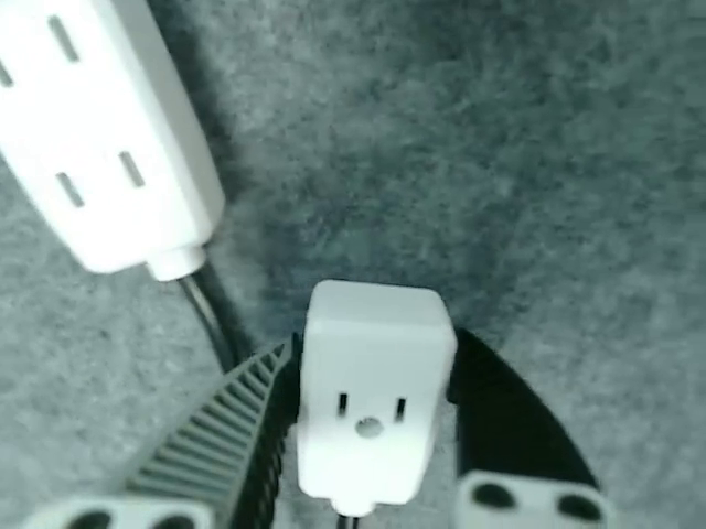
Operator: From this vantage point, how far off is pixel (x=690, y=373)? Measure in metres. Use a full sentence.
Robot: The estimated depth of pixel (x=690, y=373) from the camera is 0.119 m.
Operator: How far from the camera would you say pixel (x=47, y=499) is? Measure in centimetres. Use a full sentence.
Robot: From where the picture was taken, pixel (x=47, y=499) is about 13.8 cm away.
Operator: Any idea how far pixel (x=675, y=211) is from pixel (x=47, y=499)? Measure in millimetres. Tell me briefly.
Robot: Straight-line distance, pixel (x=675, y=211) to pixel (x=47, y=499): 174 mm.
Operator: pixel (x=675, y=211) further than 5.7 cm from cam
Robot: Yes
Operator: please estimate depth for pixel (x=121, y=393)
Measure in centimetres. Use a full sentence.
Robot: From the lens, pixel (x=121, y=393) is about 12.5 cm away.
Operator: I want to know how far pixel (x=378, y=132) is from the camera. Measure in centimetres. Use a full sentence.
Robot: Measured from the camera, pixel (x=378, y=132) is 10.0 cm away.
